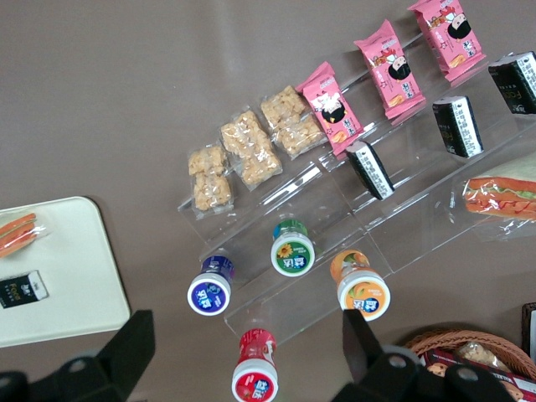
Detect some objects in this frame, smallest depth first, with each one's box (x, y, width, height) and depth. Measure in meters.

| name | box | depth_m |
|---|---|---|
| wrapped sandwich | [463, 152, 73, 68] | 0.349 |
| black rectangular package | [488, 52, 48, 62] | 0.382 |
| black rectangular package | [432, 96, 51, 62] | 0.396 |
| black rectangular package | [346, 141, 48, 59] | 0.403 |
| pink snack package | [408, 0, 78, 81] | 0.438 |
| pink snack package | [354, 20, 71, 99] | 0.449 |
| pink snack package | [296, 62, 67, 94] | 0.469 |
| clear plastic display rack | [179, 35, 357, 309] | 0.491 |
| brown wicker basket | [405, 330, 131, 50] | 0.576 |
| black rectangular package | [0, 271, 49, 37] | 0.580 |
| white tray | [0, 197, 130, 150] | 0.597 |

